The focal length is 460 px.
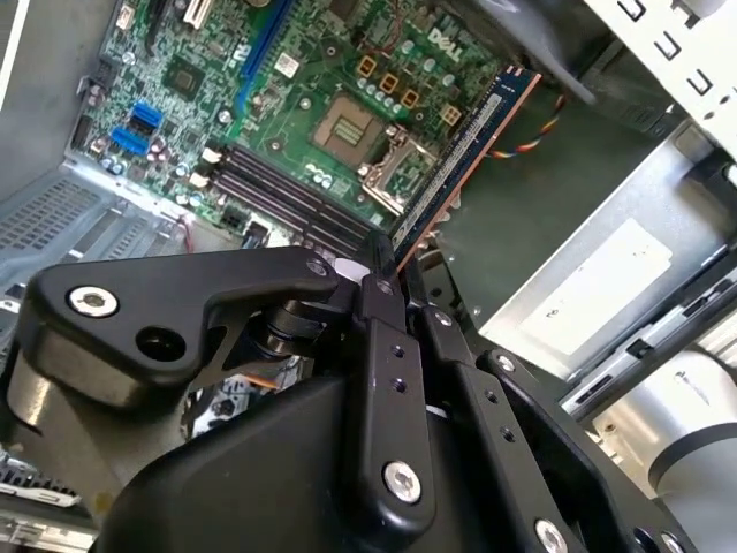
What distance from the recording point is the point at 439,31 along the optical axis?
300 mm

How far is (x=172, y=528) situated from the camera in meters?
0.050

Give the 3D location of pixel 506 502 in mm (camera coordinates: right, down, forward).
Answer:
(20, 34, 67)

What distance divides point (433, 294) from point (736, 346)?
35.3 centimetres

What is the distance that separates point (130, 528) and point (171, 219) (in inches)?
13.60

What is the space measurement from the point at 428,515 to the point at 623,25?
0.587ft

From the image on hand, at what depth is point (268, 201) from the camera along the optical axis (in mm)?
349

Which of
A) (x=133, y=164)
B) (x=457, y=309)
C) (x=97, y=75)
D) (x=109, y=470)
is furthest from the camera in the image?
(x=457, y=309)

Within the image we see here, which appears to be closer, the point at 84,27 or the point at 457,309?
the point at 84,27

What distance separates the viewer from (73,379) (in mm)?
64

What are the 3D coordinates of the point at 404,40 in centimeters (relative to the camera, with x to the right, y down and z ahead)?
(2.5, -15.6, 30.2)

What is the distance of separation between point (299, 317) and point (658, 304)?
0.771 ft

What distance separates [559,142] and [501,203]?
49mm

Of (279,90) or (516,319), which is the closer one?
(516,319)

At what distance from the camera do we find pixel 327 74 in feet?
1.015

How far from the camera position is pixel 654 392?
18.98 inches

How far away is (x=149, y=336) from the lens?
6.9cm

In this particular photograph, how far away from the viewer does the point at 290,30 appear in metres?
0.294

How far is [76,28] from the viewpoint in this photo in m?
0.247

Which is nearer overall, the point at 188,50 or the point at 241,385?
the point at 188,50

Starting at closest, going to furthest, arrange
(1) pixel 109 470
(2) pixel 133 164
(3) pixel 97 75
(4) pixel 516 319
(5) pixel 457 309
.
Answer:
(1) pixel 109 470 < (4) pixel 516 319 < (3) pixel 97 75 < (2) pixel 133 164 < (5) pixel 457 309

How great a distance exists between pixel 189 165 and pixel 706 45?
0.305 metres

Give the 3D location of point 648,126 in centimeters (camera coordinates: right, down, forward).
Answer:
(13.3, -7.1, 21.3)
